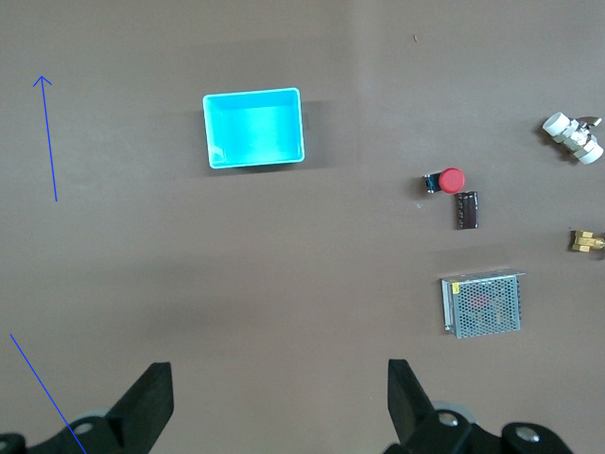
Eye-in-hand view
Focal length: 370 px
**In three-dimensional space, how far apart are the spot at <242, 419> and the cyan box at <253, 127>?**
Best guess: 52.9 cm.

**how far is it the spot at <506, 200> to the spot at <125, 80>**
Roughly 67.5 cm.

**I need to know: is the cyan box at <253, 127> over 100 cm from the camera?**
Nope.

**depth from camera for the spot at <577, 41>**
Roughly 59.6 cm.

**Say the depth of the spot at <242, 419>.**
The camera is 67.7 cm from the spot at <242, 419>.

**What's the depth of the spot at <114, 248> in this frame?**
Roughly 63.7 cm.

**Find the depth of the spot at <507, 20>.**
Roughly 59.2 cm.

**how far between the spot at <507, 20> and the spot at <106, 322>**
I'd say 85.6 cm.

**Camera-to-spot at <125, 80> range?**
Its depth is about 60.3 cm.

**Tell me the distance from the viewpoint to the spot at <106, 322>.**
About 65.3 cm.

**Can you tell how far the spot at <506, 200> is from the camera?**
62.8 cm or so.

